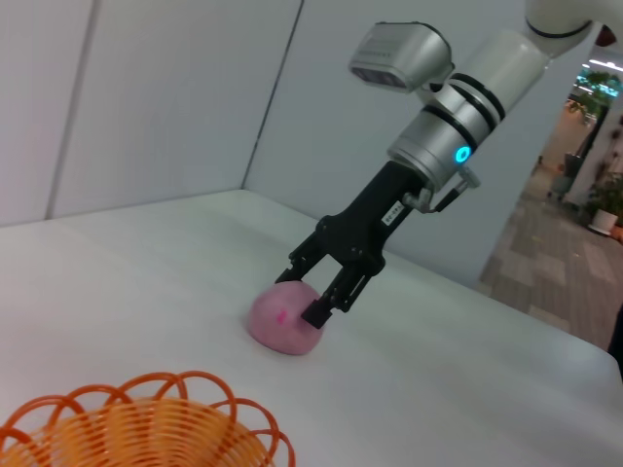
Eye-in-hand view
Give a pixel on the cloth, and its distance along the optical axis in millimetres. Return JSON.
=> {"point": null, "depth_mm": null}
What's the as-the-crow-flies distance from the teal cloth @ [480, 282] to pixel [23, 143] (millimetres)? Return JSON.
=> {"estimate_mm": null}
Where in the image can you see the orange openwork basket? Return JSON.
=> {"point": [136, 428]}
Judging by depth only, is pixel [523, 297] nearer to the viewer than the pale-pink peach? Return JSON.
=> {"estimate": false}
